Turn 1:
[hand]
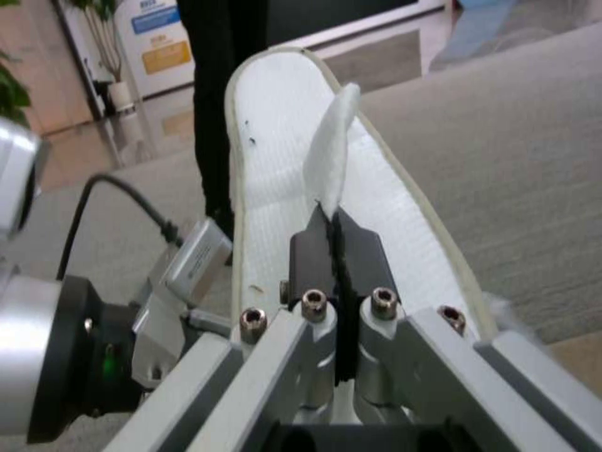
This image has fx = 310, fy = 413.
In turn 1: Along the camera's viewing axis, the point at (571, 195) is 88 cm out.
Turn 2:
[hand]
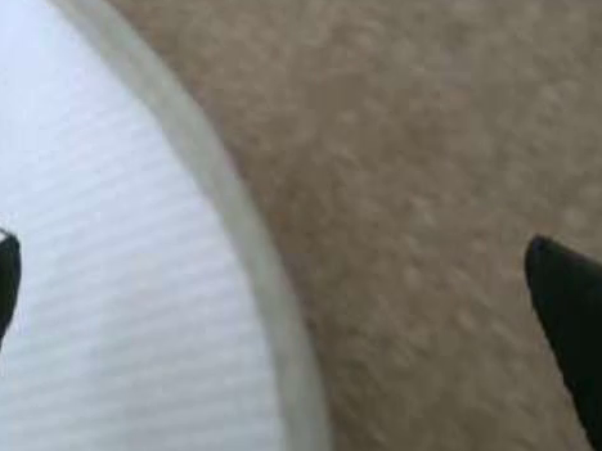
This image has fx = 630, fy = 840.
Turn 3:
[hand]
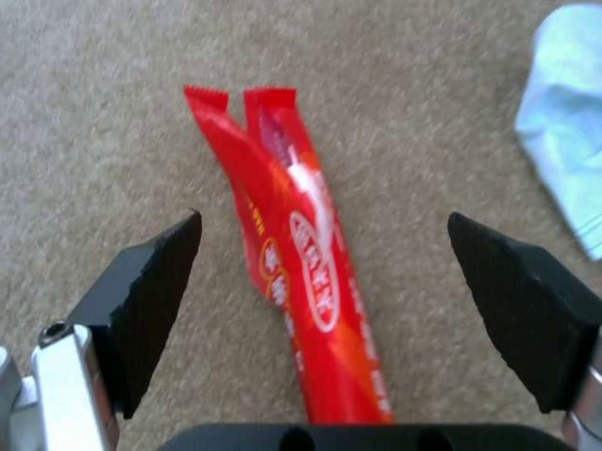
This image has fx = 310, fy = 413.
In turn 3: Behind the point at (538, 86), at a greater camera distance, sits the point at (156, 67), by 7 cm.
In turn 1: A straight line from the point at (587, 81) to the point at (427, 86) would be 82 cm long.
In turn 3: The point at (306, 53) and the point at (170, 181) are 12 cm apart.
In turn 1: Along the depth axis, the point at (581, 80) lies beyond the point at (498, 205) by 58 cm.
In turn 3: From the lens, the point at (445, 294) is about 14 cm away.
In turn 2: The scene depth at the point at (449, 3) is 17 cm.
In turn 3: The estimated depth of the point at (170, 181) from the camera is 19 cm.
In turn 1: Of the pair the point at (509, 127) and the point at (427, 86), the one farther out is the point at (427, 86).
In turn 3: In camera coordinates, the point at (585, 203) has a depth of 15 cm.
